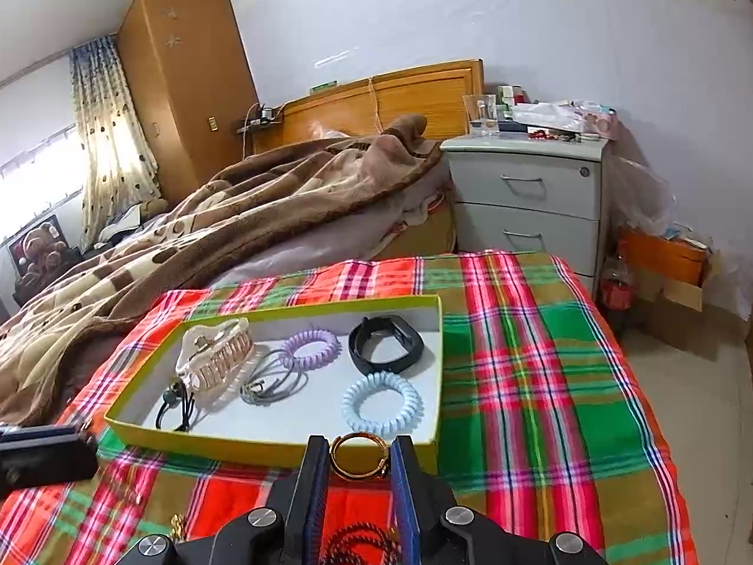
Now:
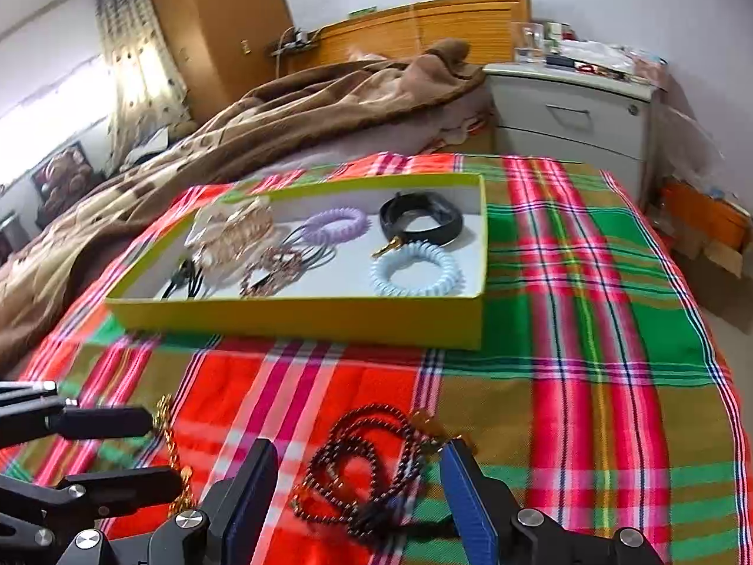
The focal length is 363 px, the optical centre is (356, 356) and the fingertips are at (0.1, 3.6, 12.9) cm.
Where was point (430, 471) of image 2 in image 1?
out of view
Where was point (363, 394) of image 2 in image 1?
[348, 515]
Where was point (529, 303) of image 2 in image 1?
[483, 420]
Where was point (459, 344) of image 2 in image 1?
[422, 469]
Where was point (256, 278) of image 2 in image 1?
[243, 403]
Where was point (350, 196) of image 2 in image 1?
[322, 319]
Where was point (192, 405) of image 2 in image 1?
[203, 524]
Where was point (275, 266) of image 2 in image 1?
[258, 395]
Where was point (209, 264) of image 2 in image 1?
[198, 388]
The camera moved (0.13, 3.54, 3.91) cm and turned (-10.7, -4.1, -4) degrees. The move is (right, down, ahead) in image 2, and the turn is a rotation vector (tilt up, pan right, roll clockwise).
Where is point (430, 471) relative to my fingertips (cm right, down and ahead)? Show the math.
Same point in image 1: out of view, so can't triangulate
Depth ≈ 13.7 cm
Right of the camera ≈ 2.9 cm
Down from the camera ≈ 4.5 cm
From the fingertips = (right, down, depth) − fingertips = (2.9, 4.5, 13.7) − (0.1, 3.6, 12.9) = (2.8, 0.9, 0.8) cm
Between the fingers? maybe
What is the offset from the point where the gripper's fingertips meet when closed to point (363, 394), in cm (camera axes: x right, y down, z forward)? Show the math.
Same point in image 1: (348, 515)
Lens distortion: too large to triangulate
Depth ≈ 16.8 cm
Right of the camera = (x − centre x) × depth ÷ focal length = (363 − 356) × 16.8 ÷ 363 = 0.3 cm
Down from the camera = (y − centre y) × depth ÷ focal length = (394 − 356) × 16.8 ÷ 363 = 1.8 cm
From the fingertips = (right, down, depth) − fingertips = (0.3, 1.8, 16.8) − (0.1, 3.6, 12.9) = (0.2, -1.8, 3.9) cm
Between the fingers? no
